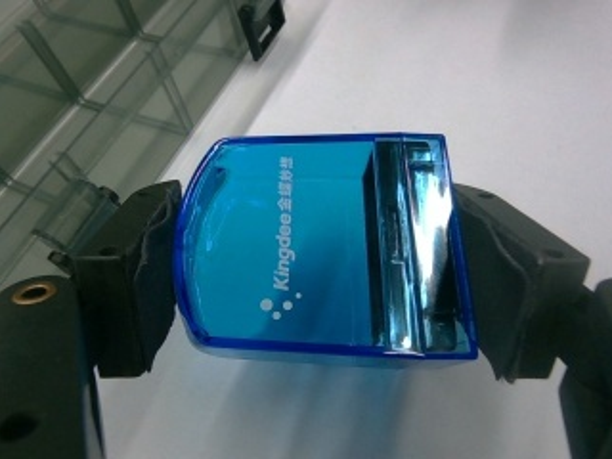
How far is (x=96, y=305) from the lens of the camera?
0.072 m

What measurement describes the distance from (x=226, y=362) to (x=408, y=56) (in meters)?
0.148

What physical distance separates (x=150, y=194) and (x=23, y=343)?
4.6 cm

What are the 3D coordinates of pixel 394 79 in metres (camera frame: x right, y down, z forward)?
(0.037, -0.064, 0.178)

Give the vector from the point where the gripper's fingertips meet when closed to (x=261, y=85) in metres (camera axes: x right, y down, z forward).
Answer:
(-0.018, -0.059, 0.075)

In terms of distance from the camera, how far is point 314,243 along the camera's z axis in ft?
0.294

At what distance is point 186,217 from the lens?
0.298 ft

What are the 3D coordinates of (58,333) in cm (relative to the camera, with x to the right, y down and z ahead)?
(-3.8, 1.6, 6.1)

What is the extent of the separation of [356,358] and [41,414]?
53 millimetres

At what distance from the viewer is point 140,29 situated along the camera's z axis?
0.203 meters

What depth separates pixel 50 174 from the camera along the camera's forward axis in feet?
0.367

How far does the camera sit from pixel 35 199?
11.0cm

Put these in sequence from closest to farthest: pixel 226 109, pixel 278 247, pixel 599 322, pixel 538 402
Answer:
pixel 599 322 < pixel 278 247 < pixel 538 402 < pixel 226 109

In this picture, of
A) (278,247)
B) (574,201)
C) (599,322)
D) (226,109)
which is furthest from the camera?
(226,109)

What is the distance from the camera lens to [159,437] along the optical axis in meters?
0.114

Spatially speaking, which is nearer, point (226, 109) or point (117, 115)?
point (117, 115)

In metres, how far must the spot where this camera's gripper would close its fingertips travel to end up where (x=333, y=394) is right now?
0.053

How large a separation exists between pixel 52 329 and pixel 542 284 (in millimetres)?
80

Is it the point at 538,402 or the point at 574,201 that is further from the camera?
the point at 574,201

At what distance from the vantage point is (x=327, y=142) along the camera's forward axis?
9.8 centimetres

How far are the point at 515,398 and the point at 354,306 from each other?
6.3 centimetres

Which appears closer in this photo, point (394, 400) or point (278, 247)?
point (278, 247)

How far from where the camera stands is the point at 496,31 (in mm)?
187

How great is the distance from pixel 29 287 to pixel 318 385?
79 millimetres

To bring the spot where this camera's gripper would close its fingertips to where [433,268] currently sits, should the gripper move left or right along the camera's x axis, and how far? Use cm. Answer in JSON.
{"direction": "right", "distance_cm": 2.8}

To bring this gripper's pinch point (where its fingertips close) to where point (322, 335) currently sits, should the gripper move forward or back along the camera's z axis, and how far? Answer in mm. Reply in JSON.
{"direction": "back", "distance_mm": 26}

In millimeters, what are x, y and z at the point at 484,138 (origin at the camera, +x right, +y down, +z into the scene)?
(66, -34, 158)
